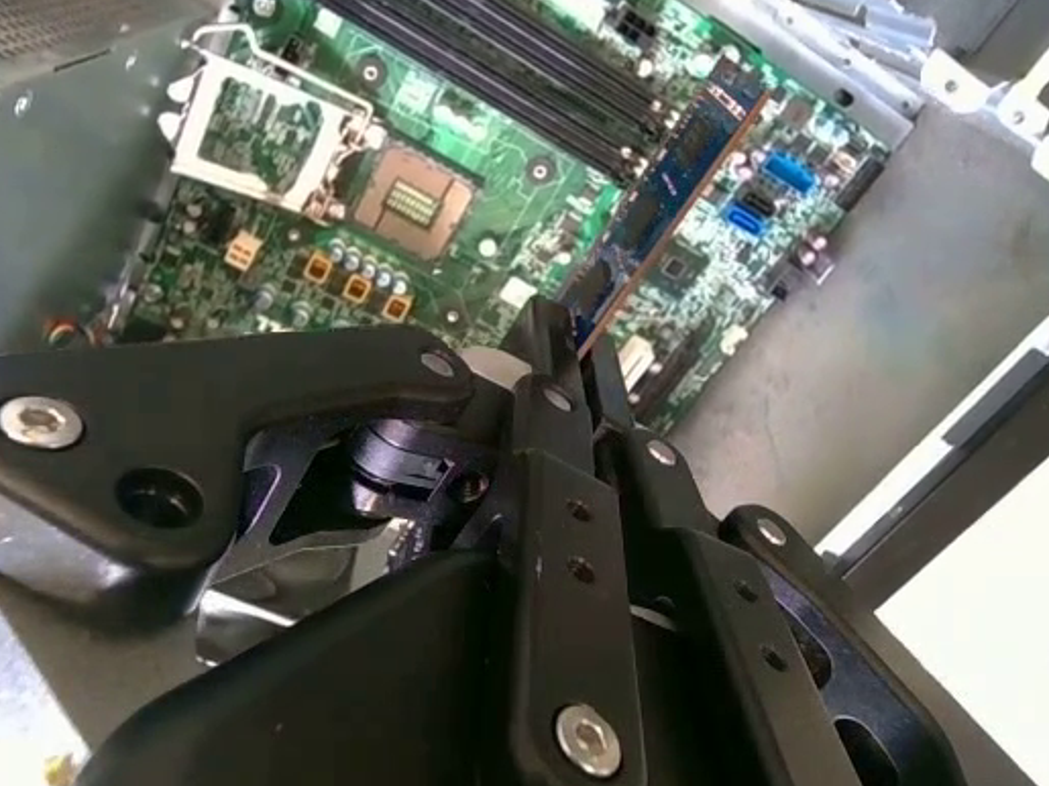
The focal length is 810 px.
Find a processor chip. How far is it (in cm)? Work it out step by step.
Location: (414, 202)
Opposite edges: (373, 178), (456, 226)
Span in the image = √((456 − 373)² + (226 − 178)²) = 96 px
True span ≈ 3.8 cm
Distance from the camera = focal length × true span ÷ span in the image = 810 × 3.8 ÷ 96 = 32.1 cm
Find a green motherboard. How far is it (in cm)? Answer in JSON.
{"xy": [463, 212], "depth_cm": 33.2}
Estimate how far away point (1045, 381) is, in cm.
20.1
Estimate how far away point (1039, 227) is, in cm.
24.3
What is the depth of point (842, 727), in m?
0.10
